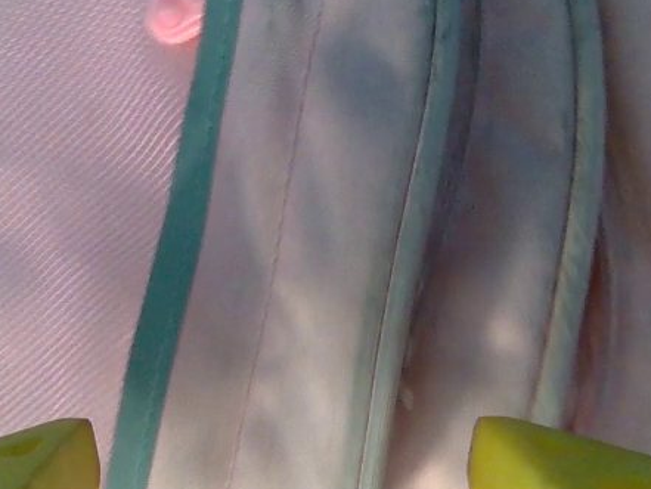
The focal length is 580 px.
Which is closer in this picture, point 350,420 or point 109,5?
point 350,420

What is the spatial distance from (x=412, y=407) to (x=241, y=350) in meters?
0.037

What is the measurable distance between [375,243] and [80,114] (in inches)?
3.28

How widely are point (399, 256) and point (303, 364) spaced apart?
2.9 centimetres

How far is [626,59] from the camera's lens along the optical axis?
0.408 ft

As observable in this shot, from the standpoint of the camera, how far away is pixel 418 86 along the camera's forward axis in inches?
4.29

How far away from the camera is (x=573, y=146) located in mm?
116

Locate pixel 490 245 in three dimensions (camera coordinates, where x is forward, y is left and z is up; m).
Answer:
(0.118, -0.033, 0.000)

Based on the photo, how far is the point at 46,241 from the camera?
5.57 inches

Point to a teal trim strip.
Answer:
[186, 213]

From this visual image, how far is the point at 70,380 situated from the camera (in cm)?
13.8

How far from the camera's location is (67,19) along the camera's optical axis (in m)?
0.141

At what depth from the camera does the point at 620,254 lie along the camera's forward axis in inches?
4.95

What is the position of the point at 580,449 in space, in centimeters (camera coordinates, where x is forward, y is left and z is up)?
(8.0, -3.4, -2.7)

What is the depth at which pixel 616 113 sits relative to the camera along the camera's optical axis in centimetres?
12.6

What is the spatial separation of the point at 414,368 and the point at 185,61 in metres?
0.085

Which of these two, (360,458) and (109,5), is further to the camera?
(109,5)
